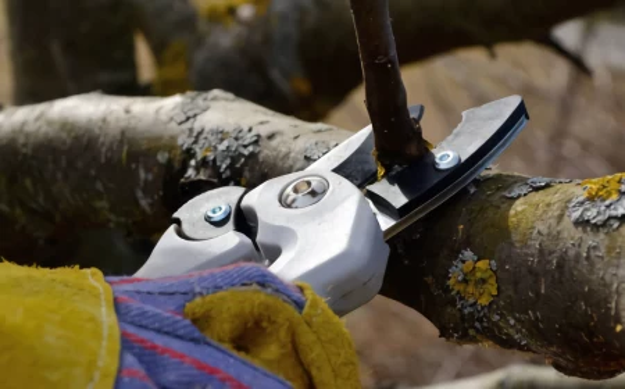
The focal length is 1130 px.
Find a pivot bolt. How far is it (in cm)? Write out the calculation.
Pixel: (304, 192)
Edge pixels: (281, 202), (328, 184)
Span in pixels = √((328 − 281)² + (202 − 184)²) = 50 px
Real span ≈ 1.5 cm
Depth = focal length × real span ÷ span in pixels = 1130 × 1.5 ÷ 50 = 33.9 cm
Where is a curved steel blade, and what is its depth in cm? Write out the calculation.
Pixel: (439, 184)
Edge pixels: (379, 220), (524, 103)
Span in pixels = √((524 − 379)² + (220 − 103)²) = 186 px
Real span ≈ 5.5 cm
Depth = focal length × real span ÷ span in pixels = 1130 × 5.5 ÷ 186 = 33.4 cm
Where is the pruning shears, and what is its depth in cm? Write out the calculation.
Pixel: (334, 210)
Edge pixels: (136, 274), (528, 118)
Span in pixels = √((528 − 136)² + (274 − 118)²) = 422 px
Real span ≈ 12.4 cm
Depth = focal length × real span ÷ span in pixels = 1130 × 12.4 ÷ 422 = 33.2 cm
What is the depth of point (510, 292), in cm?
31.2
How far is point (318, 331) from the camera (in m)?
0.284
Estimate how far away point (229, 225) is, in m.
0.342
